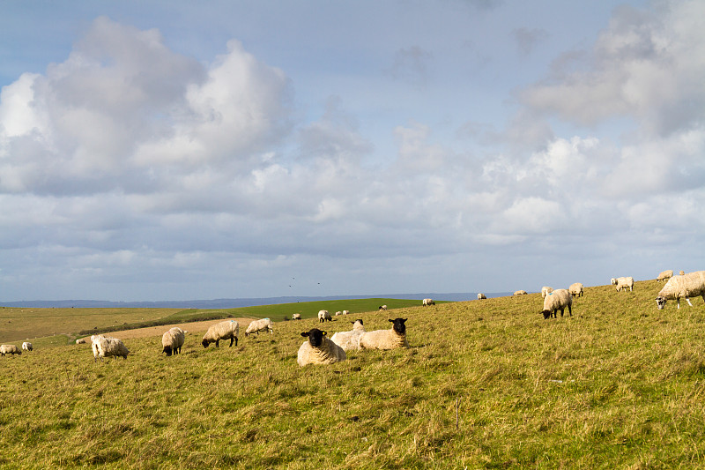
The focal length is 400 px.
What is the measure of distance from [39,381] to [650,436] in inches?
883

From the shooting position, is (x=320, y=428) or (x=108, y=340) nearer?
(x=320, y=428)

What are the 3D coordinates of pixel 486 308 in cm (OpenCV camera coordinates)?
(1089, 597, 3241)

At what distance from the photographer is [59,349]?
35.8m

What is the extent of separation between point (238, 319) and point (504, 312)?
162ft

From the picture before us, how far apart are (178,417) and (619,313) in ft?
65.3

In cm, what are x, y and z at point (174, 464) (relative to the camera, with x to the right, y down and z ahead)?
(-307, 394, 684)

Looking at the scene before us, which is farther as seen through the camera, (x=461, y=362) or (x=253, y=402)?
(x=461, y=362)

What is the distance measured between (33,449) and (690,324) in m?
19.3

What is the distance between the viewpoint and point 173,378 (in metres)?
15.1

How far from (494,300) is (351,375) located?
34007 mm

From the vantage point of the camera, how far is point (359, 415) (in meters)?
8.42

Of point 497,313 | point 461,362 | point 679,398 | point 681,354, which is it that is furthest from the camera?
point 497,313

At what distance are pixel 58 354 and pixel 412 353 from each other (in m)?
30.0

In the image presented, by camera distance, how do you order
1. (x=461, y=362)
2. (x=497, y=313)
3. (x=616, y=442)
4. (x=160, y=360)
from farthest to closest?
(x=497, y=313) > (x=160, y=360) > (x=461, y=362) > (x=616, y=442)

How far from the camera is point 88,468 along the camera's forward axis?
7133mm

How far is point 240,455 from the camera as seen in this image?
271 inches

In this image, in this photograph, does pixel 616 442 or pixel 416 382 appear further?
pixel 416 382

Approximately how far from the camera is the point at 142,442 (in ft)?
26.7

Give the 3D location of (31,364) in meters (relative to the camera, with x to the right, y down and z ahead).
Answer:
(-20.91, 8.43, 25.86)

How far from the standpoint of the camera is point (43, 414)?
446 inches

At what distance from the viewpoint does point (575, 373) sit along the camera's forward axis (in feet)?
30.9

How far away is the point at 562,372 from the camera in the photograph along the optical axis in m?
9.59
